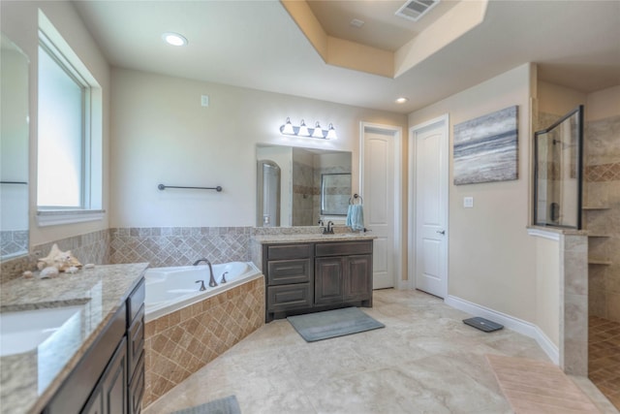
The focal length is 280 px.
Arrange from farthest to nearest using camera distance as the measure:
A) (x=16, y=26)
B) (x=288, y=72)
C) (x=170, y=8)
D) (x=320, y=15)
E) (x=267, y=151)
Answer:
1. (x=267, y=151)
2. (x=288, y=72)
3. (x=320, y=15)
4. (x=170, y=8)
5. (x=16, y=26)

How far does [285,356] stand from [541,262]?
233 centimetres

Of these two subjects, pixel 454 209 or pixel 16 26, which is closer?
pixel 16 26

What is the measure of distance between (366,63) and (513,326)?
9.63 ft

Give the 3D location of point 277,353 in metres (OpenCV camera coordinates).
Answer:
(-0.26, 1.17, 2.24)

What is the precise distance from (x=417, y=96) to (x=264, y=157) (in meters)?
1.99

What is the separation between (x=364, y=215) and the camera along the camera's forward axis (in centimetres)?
386

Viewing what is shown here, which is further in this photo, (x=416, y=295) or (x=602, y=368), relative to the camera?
(x=416, y=295)

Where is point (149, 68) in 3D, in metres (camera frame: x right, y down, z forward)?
(-1.57, -1.36, 2.74)

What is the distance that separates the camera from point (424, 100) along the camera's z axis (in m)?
3.54

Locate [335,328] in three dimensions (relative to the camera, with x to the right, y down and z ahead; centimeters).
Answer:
(25, 116, 268)

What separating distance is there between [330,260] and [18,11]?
281 cm

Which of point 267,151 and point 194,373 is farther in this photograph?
point 267,151

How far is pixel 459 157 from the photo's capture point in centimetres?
324

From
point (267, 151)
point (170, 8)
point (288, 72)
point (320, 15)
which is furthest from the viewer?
point (267, 151)

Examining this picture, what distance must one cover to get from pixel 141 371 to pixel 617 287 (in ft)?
14.3

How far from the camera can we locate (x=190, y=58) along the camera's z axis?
2.54m

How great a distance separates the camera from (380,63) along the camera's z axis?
286 cm

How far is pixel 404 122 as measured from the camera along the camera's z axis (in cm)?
408

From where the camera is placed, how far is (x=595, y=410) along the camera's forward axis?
5.36 feet

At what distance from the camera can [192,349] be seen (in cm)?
196

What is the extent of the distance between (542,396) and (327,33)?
320 centimetres

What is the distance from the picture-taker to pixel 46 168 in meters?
1.82
